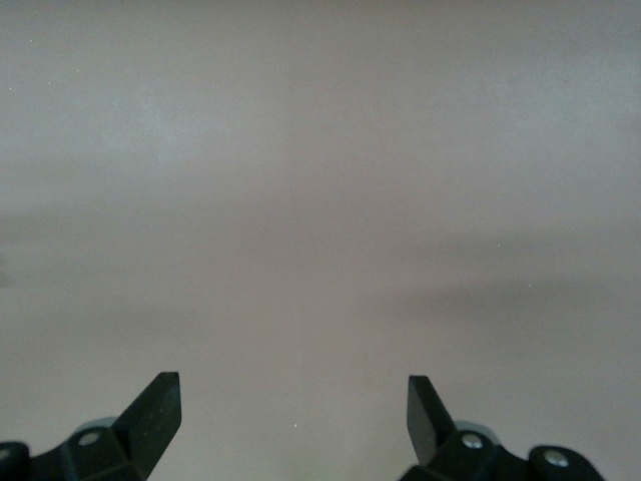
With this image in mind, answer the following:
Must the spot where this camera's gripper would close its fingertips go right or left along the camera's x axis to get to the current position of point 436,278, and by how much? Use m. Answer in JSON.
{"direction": "right", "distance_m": 0.180}

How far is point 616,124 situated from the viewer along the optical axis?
532 millimetres

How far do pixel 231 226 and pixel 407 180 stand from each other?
0.860ft

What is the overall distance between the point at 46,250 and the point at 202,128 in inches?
11.99

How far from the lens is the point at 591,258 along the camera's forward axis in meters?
0.57

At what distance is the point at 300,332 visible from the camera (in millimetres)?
599

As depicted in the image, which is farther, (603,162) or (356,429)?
(356,429)

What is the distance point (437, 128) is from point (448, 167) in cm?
5.7

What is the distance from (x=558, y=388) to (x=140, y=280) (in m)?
0.67

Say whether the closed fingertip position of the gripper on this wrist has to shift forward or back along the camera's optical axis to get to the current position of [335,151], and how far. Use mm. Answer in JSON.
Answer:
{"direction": "forward", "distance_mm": 382}

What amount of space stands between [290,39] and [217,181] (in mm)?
218

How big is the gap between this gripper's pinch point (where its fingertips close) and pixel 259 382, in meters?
0.49

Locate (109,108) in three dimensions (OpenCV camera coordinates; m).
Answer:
(-0.300, -0.187, 0.540)

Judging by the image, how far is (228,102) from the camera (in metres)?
0.54

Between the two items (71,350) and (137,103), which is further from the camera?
(71,350)

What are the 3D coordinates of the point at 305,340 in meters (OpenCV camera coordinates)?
(-0.027, 0.152, 0.601)

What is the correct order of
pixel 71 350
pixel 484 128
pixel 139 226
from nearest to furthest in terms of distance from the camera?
1. pixel 484 128
2. pixel 139 226
3. pixel 71 350

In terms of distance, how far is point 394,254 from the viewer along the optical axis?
57.3cm

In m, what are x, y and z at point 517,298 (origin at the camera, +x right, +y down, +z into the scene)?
(0.293, 0.085, 0.582)

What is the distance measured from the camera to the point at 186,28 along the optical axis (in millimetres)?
518

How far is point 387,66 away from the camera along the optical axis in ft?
1.72

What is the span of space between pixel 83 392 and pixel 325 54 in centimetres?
64.2

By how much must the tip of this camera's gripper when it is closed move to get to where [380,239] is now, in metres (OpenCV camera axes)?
(0.094, -0.063, 0.405)

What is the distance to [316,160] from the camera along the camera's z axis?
549 millimetres

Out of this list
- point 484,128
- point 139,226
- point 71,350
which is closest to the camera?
point 484,128

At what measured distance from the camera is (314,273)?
0.58 m

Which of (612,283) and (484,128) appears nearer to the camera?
(484,128)
